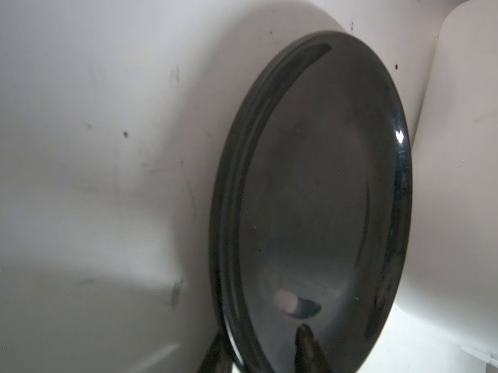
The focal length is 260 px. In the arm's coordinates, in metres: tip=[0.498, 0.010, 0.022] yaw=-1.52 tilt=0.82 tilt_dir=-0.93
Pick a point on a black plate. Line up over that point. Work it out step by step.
Black plate: pixel (326, 205)
Spot straight below the gripper: (260, 338)
Gap right in the image ≈ 0.038 m
Gap up in the image ≈ 0.043 m
Image right, in the arm's axes = (cos(yaw), sin(yaw)) = (cos(-1.52), sin(-1.52)) = (0.051, -0.999)
Image up, in the arm's axes = (-sin(yaw), cos(yaw)) = (0.999, 0.051)
Move = gap right × image right + gap up × image up = 0.038 × (0.051, -0.999) + 0.043 × (0.999, 0.051) = (0.045, -0.036) m
Goal = tip + move = (0.498, 0.010) + (0.045, -0.036) = (0.543, -0.026) m
Length of the move = √(0.045² + (-0.036)²) = 0.058 m
Already lined up (within 0.02 m)? 0.058 ≥ 0.02, so no
